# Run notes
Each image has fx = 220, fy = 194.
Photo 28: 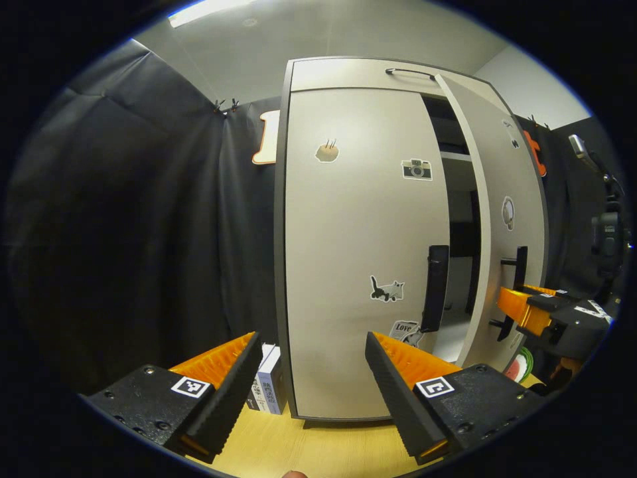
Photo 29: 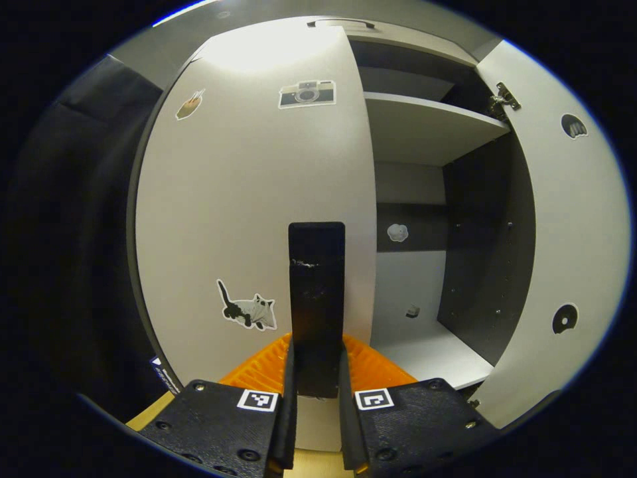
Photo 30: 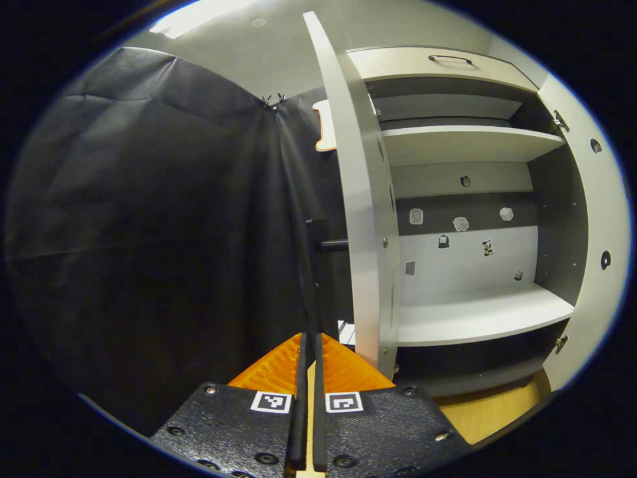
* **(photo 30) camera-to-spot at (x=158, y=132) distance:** 303 millimeters
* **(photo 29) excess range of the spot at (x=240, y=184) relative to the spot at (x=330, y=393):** 59 millimeters
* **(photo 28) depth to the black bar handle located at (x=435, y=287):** 254 millimeters
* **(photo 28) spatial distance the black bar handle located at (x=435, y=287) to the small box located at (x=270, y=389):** 520 millimeters
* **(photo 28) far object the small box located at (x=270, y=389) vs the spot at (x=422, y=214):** the small box located at (x=270, y=389)
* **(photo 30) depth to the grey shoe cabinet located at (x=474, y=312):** 398 millimeters
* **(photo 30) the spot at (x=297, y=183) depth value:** 837 millimeters
